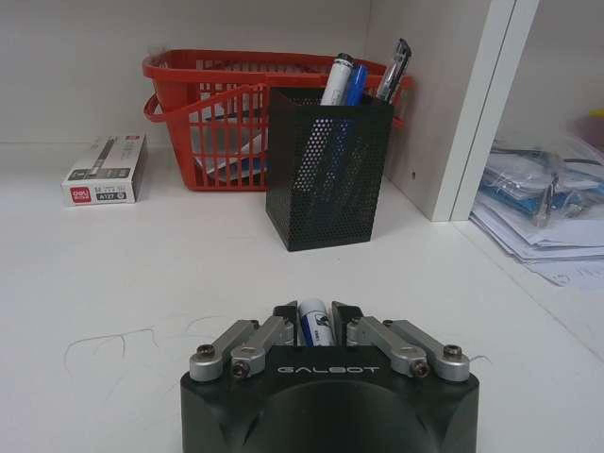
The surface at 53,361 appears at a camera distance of 184 millimeters.
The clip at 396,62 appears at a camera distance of 246 millimeters.
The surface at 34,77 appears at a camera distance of 425 millimeters.
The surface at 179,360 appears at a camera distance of 190 millimeters.
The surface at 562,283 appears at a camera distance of 270 millimeters.
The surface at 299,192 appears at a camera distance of 263 millimeters.
